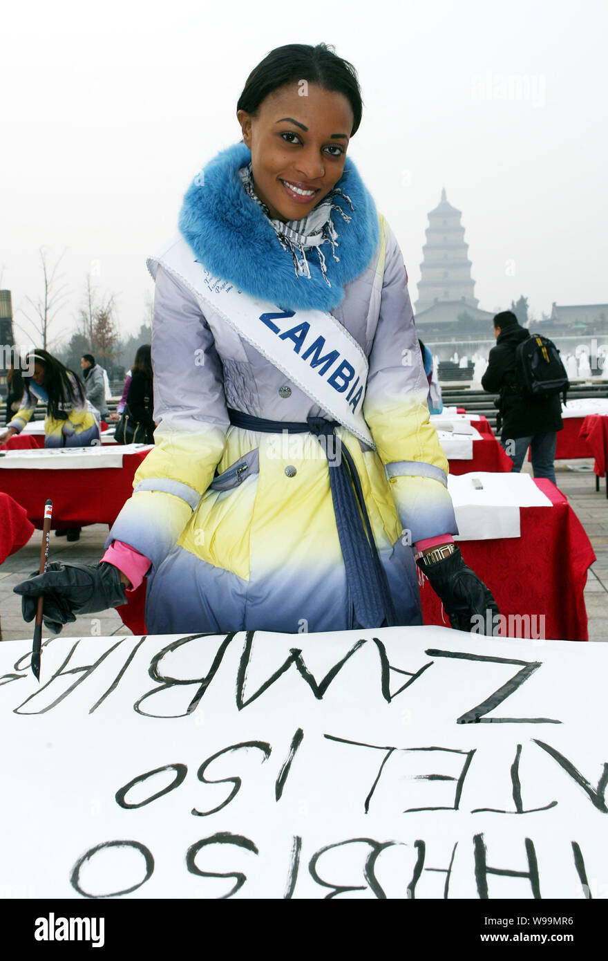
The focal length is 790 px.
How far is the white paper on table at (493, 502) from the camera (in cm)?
263.5
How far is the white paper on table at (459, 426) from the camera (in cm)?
644.5
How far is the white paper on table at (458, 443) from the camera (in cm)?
521.1
